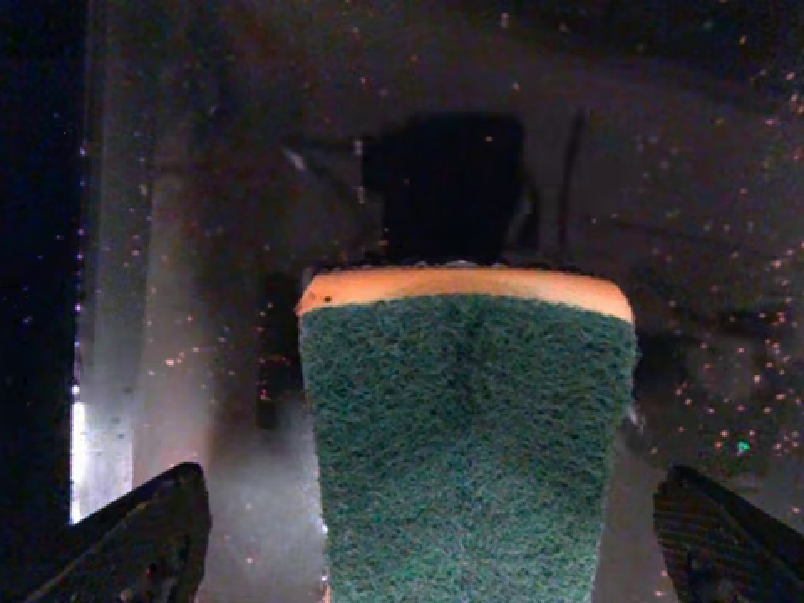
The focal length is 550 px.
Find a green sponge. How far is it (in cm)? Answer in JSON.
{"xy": [471, 421], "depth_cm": 8.9}
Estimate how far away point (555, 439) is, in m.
0.089
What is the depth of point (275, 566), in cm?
12.3
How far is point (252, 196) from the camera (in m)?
0.104
